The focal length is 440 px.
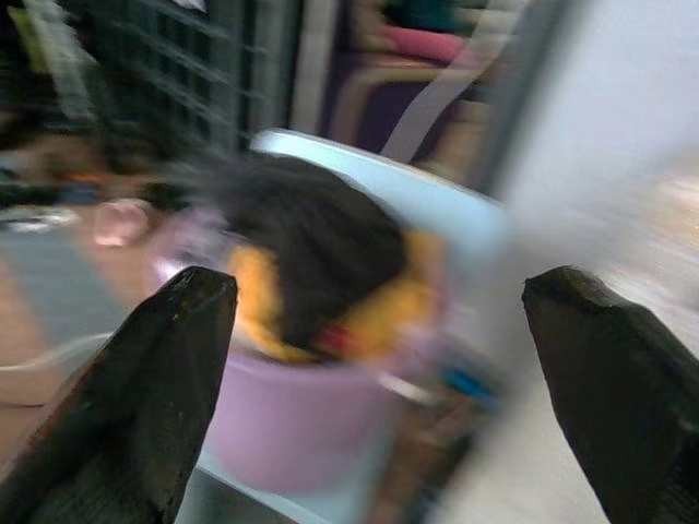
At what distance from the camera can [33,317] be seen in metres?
1.00

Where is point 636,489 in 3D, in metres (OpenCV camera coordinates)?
(0.045, 0.036, 0.068)

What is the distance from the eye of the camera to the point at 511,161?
0.90m

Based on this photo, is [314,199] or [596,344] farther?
[314,199]

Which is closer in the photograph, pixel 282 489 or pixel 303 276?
pixel 303 276

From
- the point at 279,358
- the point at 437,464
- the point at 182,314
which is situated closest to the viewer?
the point at 182,314

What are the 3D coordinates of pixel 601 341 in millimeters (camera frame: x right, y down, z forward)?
(43, 14, 75)

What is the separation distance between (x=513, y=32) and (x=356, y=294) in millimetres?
678

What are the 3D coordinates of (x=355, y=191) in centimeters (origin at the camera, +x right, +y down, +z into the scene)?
(0.6, -6.7, 45.7)

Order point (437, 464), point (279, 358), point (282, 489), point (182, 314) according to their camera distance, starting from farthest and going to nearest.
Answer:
1. point (437, 464)
2. point (282, 489)
3. point (279, 358)
4. point (182, 314)

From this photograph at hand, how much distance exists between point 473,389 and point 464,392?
0.083 feet

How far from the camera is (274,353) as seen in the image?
380mm

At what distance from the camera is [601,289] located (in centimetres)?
8.4

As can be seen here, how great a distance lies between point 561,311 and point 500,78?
34.16 inches

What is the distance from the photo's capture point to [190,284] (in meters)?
0.09

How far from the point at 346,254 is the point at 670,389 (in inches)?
14.08

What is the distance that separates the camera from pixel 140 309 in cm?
7.5

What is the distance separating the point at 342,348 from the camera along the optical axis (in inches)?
15.96

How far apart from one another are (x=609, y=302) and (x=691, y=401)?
21 millimetres

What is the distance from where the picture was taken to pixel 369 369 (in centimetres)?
39.5

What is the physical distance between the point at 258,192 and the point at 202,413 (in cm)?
34.9

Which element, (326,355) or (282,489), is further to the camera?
(282,489)

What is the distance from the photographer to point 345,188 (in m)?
0.45
